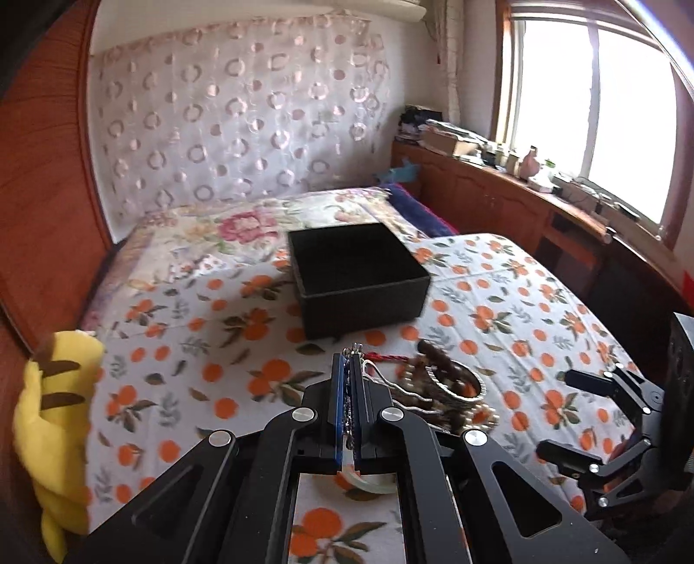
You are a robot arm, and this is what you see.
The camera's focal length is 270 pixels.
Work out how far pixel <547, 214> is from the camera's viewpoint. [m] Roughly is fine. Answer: 1.01 m.
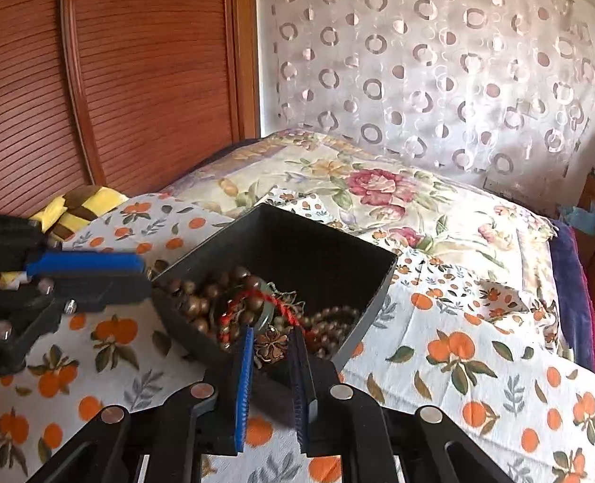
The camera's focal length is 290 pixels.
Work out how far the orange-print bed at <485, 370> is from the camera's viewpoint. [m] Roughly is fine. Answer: 0.18 m.
